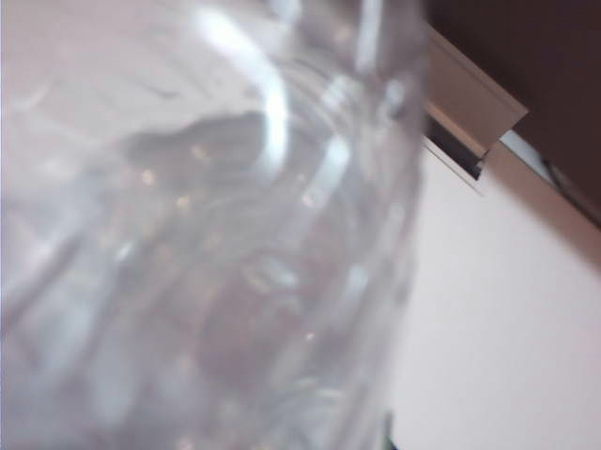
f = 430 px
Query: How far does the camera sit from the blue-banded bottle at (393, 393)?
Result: Not found.
